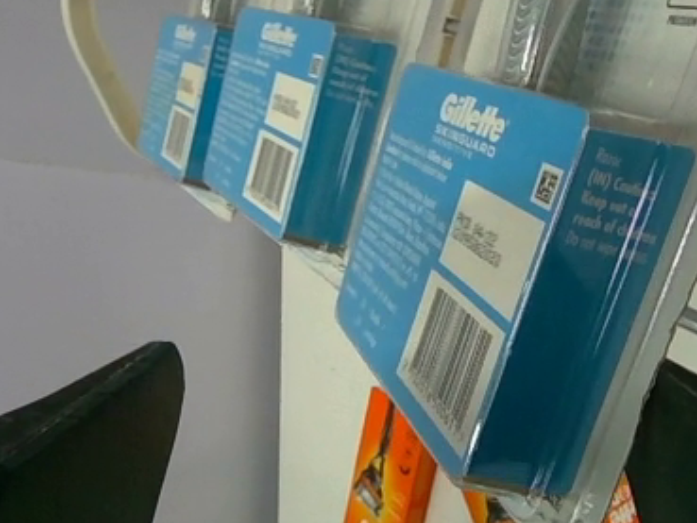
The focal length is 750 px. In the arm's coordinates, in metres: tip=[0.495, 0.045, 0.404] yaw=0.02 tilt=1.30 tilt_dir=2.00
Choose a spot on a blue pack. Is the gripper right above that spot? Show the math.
Blue pack: at (301, 99)
Where the gripper would land: (426, 344)
Gap right in the image ≈ -0.075 m
Gap up in the image ≈ 0.084 m
Image right, in the arm's axes = (cos(yaw), sin(yaw)) = (cos(0.02), sin(0.02)) = (1.000, 0.020)
Image up, in the arm's axes = (-sin(yaw), cos(yaw)) = (-0.020, 1.000)
Move = gap right × image right + gap up × image up = -0.075 × (1.000, 0.020) + 0.084 × (-0.020, 1.000) = (-0.077, 0.083) m
New position = tip + move = (0.495, 0.045) + (-0.077, 0.083) = (0.418, 0.128) m
Distance to move = √((-0.077)² + 0.083²) = 0.113 m
Lined up (within 0.02 m)? 0.113 ≥ 0.02, so no
